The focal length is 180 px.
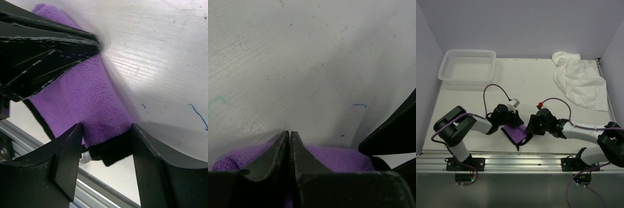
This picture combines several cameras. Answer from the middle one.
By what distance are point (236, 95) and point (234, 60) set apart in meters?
0.027

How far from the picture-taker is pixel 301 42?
0.171 metres

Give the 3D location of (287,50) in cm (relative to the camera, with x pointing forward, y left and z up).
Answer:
(16.1, 2.2, 4.8)

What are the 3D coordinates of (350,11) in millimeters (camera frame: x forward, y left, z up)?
(219, -46, 111)

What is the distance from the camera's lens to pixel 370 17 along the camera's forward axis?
24.2 cm

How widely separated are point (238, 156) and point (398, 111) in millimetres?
138

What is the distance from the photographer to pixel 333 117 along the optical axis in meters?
0.186

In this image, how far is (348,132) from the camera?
7.76 inches

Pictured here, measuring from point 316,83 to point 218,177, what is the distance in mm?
150

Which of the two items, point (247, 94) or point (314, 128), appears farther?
point (314, 128)

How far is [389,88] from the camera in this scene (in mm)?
252

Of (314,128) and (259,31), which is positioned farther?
(314,128)

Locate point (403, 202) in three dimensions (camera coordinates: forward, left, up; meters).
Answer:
(0.032, -0.016, -0.017)

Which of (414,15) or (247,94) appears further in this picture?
(414,15)

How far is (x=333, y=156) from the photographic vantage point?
16.7 cm

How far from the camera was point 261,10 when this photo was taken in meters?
0.150

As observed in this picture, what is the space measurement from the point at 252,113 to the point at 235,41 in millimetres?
56

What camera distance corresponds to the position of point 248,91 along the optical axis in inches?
5.38

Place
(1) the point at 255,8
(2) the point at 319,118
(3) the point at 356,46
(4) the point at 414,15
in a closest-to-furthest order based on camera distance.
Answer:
(1) the point at 255,8 → (2) the point at 319,118 → (3) the point at 356,46 → (4) the point at 414,15

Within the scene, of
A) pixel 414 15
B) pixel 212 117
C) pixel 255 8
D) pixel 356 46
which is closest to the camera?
pixel 212 117

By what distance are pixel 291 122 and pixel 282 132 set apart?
1.8 cm

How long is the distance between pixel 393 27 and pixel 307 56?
17.4 cm

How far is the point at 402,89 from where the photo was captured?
10.68 inches
